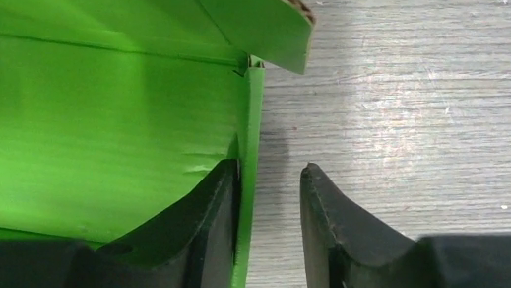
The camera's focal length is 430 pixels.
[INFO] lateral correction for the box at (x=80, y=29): left
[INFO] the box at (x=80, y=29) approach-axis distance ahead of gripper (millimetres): 34
